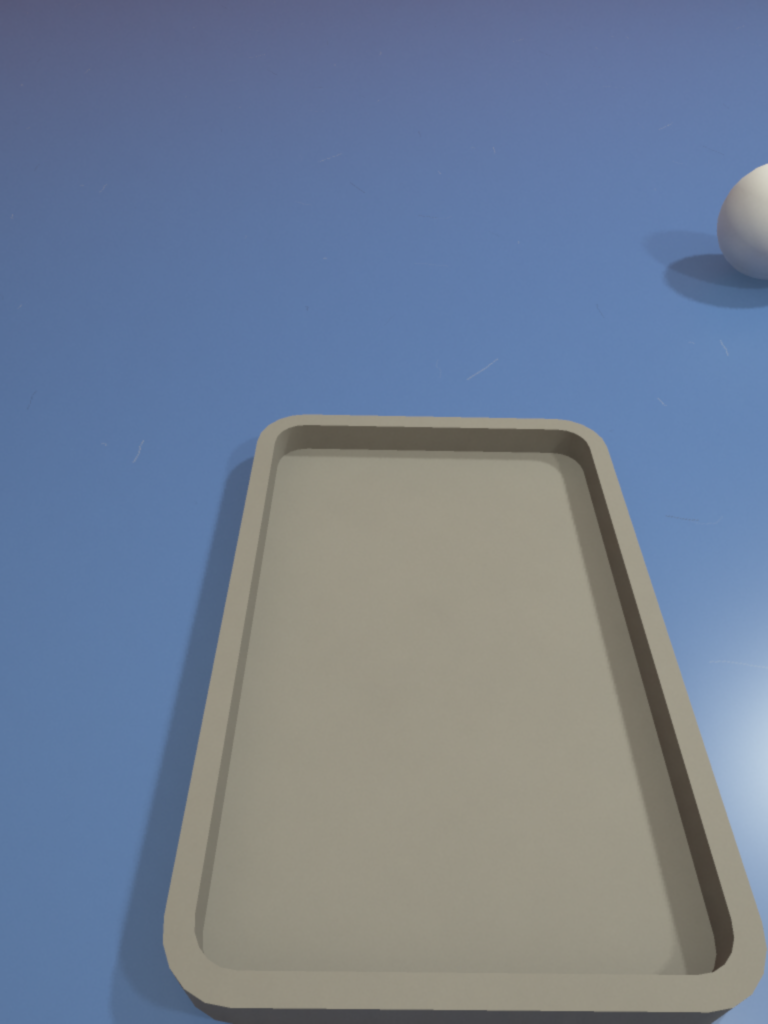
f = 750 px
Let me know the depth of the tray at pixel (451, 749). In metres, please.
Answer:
Approximately 0.198 m.
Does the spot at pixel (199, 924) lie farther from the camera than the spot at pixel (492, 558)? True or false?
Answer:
false
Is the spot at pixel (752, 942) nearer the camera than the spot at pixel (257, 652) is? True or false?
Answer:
true
